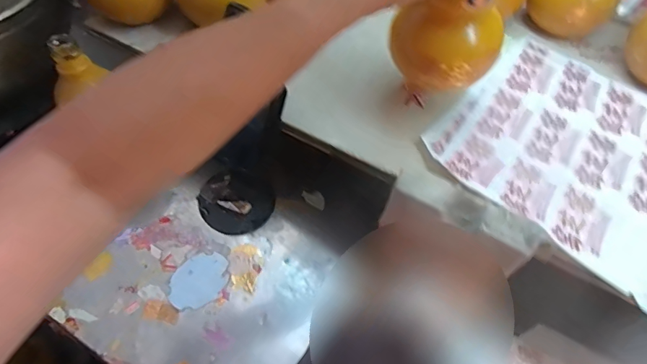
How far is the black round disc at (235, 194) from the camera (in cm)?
54.1
